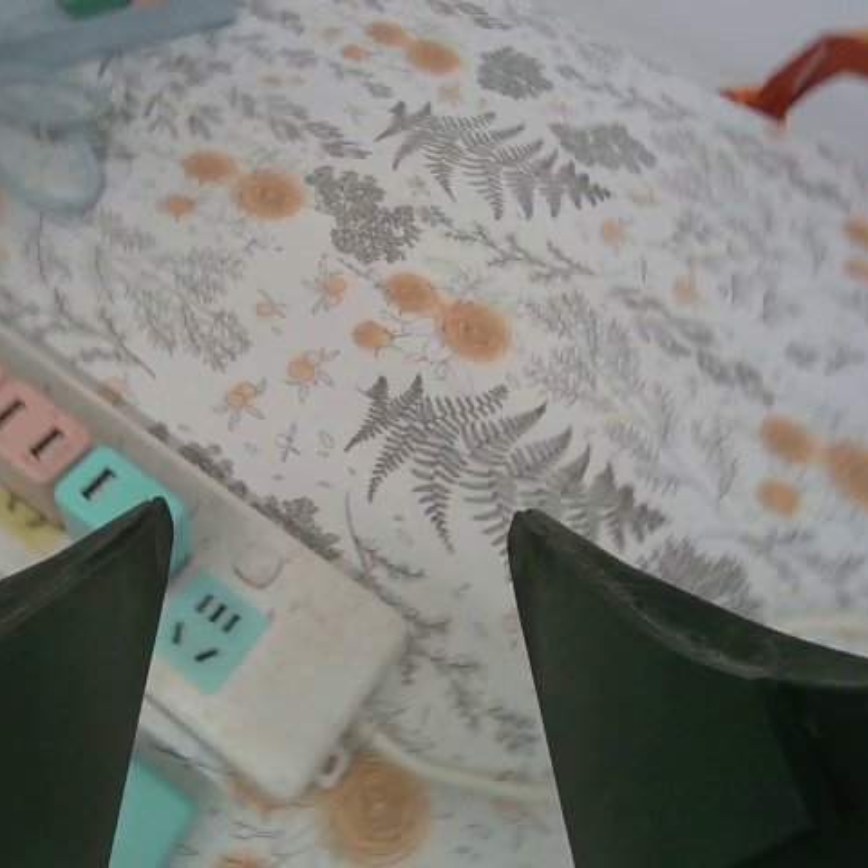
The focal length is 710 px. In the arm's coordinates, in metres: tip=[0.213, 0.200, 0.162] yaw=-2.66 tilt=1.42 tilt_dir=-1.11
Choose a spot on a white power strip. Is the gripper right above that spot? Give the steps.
White power strip: at (284, 706)
Spot straight below the gripper: (300, 667)
Gap right in the image ≈ -0.005 m
Gap up in the image ≈ -0.013 m
Image right, in the arm's axes = (cos(yaw), sin(yaw)) = (cos(-2.66), sin(-2.66)) = (-0.886, -0.463)
Image up, in the arm's axes = (-sin(yaw), cos(yaw)) = (0.463, -0.886)
Move = gap right × image right + gap up × image up = -0.005 × (-0.886, -0.463) + (-0.013) × (0.463, -0.886) = (-0.002, 0.014) m
Target = tip + move = (0.213, 0.200) + (-0.002, 0.014) = (0.211, 0.214) m
Length of the move = √((-0.002)² + 0.014²) = 0.014 m
Lined up (within 0.02 m)? 0.014 < 0.02, so yes
